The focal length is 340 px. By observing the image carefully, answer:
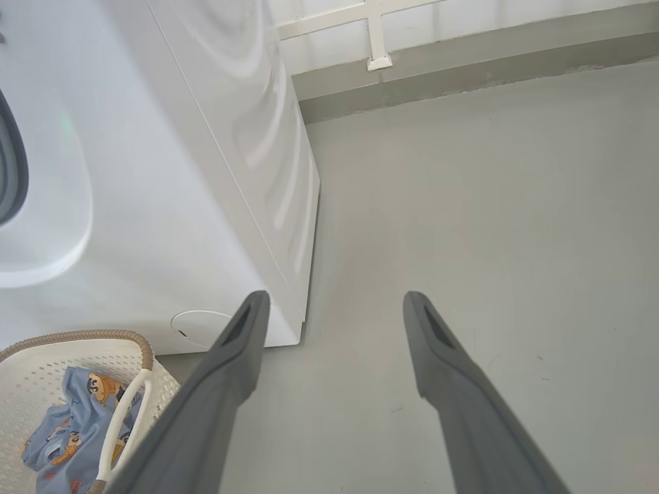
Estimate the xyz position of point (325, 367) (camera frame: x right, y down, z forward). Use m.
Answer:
(-0.007, 0.169, 0.477)

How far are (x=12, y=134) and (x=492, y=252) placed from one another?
604 mm

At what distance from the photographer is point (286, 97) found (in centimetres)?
56.6

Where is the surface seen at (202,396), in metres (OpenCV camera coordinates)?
(-0.026, 0.031, 0.070)

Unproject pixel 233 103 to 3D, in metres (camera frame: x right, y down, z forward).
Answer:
(-0.100, -0.149, 0.351)

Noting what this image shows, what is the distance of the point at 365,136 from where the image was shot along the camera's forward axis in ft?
2.88

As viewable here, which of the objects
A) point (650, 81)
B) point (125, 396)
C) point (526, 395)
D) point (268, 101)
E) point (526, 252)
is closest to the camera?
point (125, 396)

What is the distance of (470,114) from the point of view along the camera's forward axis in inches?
32.89

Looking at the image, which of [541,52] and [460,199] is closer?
[460,199]

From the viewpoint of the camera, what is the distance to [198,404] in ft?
0.22

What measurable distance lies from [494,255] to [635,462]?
29.8cm

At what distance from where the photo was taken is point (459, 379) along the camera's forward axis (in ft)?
0.24

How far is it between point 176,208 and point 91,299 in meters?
0.22

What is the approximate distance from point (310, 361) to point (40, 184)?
0.38m

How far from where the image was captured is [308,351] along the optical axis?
19.59 inches

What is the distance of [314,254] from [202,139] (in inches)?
14.50

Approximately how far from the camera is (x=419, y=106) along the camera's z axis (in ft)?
3.03

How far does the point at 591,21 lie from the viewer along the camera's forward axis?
89.9 cm

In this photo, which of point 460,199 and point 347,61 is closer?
point 460,199

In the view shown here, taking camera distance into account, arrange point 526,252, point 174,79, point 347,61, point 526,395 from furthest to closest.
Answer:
point 347,61 > point 526,252 > point 526,395 > point 174,79

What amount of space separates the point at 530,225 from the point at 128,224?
1.905 ft

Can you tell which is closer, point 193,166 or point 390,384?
point 193,166

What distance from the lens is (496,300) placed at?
487mm
